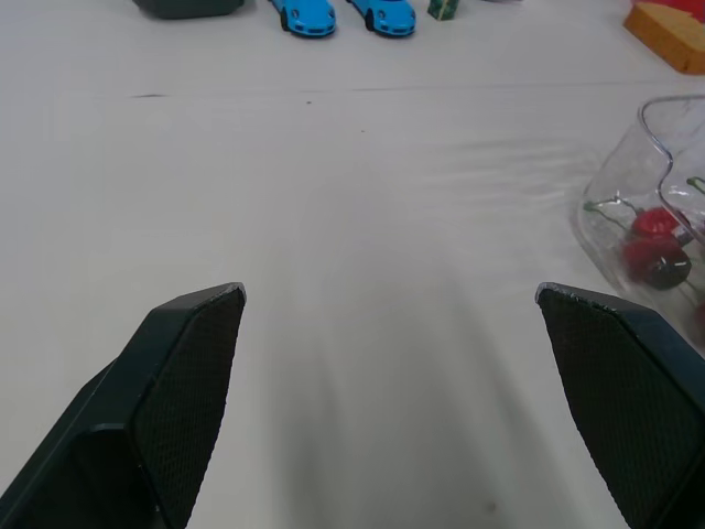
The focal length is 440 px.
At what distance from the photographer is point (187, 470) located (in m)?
0.070

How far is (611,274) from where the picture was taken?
0.253 meters

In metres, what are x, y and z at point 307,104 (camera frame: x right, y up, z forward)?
(-0.033, 0.110, 0.295)

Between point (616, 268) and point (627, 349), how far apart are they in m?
0.217

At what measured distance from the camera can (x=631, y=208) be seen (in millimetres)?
284

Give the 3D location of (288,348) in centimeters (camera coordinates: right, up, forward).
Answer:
(-2.9, -3.5, 18.5)

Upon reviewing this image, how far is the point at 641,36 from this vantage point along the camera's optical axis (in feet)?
1.609

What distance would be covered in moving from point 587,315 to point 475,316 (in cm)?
13.4

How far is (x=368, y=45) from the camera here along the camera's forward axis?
0.366 meters

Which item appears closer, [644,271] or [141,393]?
[141,393]

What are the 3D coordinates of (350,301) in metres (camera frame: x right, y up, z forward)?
(-0.003, -0.017, 0.205)

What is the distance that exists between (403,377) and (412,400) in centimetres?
1.1

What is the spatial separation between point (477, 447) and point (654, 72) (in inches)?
18.35

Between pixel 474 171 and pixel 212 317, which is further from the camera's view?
pixel 474 171

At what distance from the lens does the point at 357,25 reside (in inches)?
15.19

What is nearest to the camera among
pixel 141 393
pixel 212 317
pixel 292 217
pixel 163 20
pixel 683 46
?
pixel 141 393

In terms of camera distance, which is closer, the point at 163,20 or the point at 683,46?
the point at 163,20

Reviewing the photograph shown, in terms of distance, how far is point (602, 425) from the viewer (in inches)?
3.06

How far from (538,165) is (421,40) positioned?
17.7 cm

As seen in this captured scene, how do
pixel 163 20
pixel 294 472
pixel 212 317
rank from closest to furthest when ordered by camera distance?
pixel 212 317
pixel 294 472
pixel 163 20

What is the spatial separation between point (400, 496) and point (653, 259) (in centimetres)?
20.2

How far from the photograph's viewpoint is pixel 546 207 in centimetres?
27.7

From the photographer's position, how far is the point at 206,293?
0.091 meters
